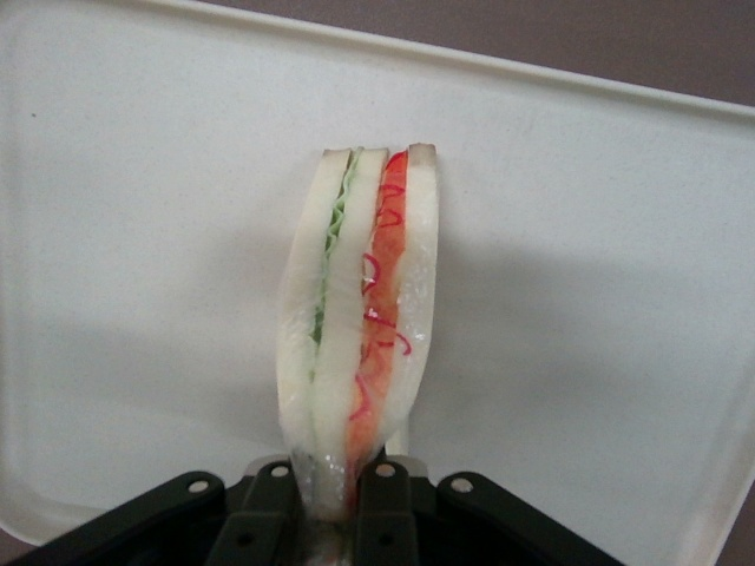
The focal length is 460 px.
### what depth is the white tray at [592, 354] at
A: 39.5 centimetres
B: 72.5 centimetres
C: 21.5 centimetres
C

